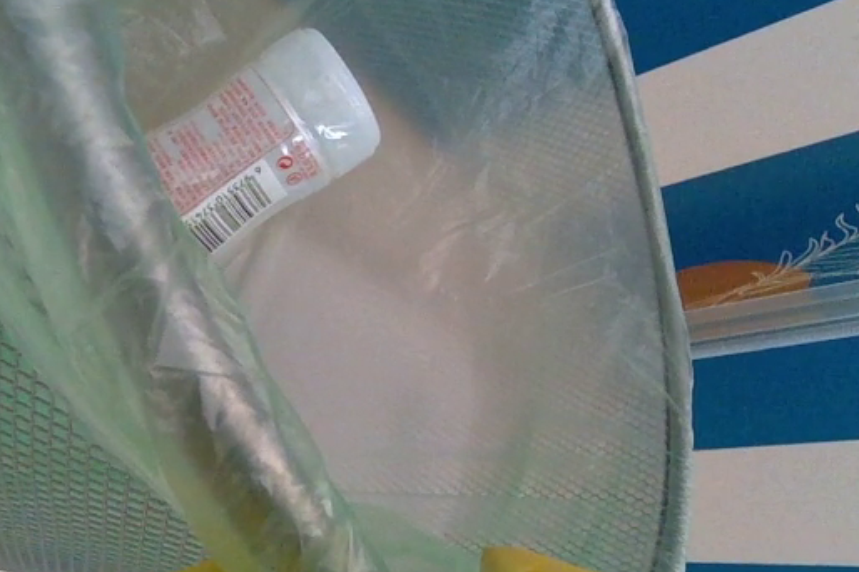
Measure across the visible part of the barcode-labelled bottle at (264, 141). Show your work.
Actual size ≈ 4.5 cm
Endpoints: (226, 84), (301, 197)
Size in pixels = sqrt((301 - 226)^2 + (197 - 84)^2) = 136 px
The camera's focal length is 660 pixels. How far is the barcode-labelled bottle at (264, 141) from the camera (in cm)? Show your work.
Depth = focal length * actual size / size in pixels = 660 * 4.5 / 136 = 21.8 cm
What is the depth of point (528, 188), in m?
0.273
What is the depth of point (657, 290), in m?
0.246
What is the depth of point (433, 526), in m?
0.233
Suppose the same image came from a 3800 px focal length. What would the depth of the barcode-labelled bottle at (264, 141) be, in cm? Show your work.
Depth = focal length * actual size / size in pixels = 3800 * 4.5 / 136 = 125.7 cm
